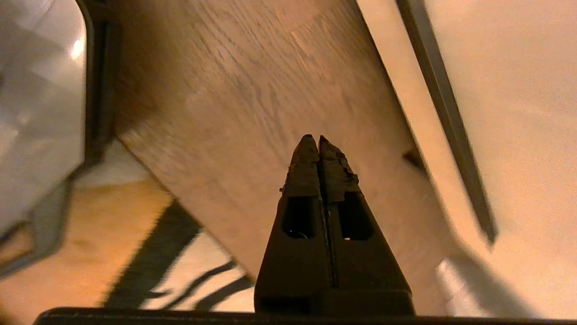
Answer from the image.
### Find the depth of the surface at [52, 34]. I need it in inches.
9.7 inches.

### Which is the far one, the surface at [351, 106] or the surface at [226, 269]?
The surface at [226, 269].

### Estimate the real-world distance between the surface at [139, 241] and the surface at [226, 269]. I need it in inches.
7.8 inches.

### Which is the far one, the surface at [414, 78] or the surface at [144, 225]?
The surface at [144, 225].

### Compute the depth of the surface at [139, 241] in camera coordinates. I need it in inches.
23.9 inches.

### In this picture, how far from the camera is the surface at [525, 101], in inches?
8.2 inches.

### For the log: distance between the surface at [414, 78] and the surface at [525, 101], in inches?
6.1 inches.

